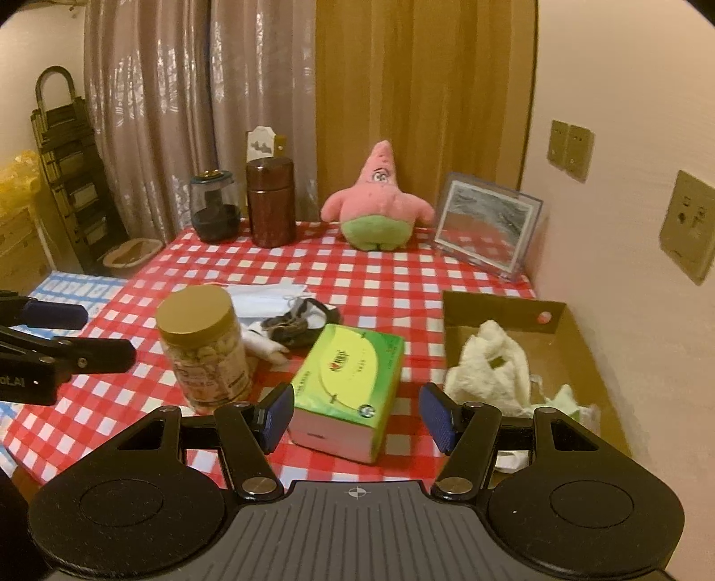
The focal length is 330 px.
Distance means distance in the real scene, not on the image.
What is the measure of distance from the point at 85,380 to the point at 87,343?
15.91 inches

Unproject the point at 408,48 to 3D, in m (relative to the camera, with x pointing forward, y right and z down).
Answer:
(0.560, 0.112, -0.573)

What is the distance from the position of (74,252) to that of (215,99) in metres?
1.313

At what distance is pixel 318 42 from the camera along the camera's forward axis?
57.0 centimetres

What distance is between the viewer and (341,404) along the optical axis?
0.296 metres

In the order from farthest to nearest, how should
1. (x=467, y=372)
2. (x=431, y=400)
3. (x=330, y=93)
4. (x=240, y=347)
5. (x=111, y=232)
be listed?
(x=111, y=232) > (x=330, y=93) > (x=240, y=347) > (x=467, y=372) > (x=431, y=400)

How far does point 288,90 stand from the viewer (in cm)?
136.8

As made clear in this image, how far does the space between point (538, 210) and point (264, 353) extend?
541 millimetres

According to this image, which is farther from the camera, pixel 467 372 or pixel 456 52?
pixel 456 52

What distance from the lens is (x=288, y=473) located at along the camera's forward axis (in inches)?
12.58

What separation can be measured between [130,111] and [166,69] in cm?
36.6

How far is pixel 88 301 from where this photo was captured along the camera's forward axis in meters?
0.991

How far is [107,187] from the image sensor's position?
1.745 m

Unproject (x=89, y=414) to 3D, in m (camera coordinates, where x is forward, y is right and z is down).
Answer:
(0.343, -0.381, 0.148)

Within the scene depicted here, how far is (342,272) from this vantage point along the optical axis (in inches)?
25.47

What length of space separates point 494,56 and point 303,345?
2.379 feet

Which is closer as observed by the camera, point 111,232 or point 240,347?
point 240,347

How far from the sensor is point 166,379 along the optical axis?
1.360 ft

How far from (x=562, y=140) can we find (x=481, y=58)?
282mm

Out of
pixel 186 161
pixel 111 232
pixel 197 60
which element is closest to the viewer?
pixel 197 60

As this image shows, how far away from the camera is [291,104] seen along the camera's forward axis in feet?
4.654

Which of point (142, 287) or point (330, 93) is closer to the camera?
point (142, 287)

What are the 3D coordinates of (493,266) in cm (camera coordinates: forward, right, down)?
(63.3, 27.6, -8.8)
